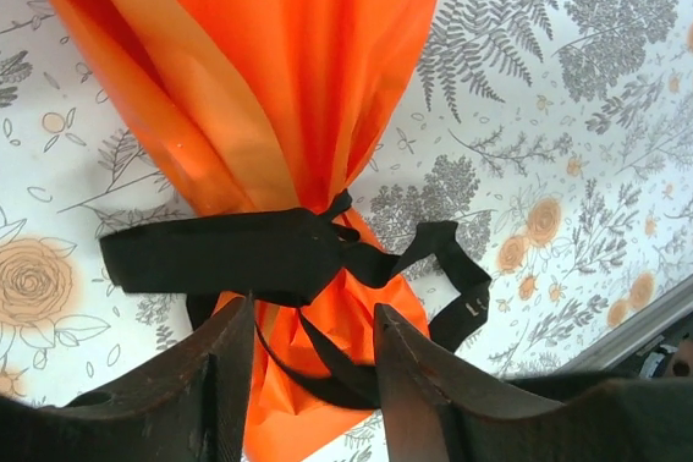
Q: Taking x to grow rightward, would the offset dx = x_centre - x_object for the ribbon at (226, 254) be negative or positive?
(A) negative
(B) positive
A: (B) positive
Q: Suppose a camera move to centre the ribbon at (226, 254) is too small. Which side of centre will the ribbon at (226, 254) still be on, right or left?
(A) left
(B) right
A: (A) left
